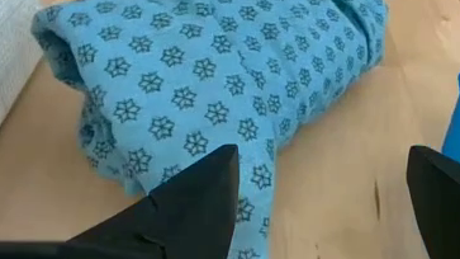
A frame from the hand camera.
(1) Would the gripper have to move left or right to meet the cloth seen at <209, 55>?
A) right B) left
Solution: B) left
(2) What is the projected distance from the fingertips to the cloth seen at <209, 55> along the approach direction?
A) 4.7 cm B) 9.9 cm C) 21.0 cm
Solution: B) 9.9 cm
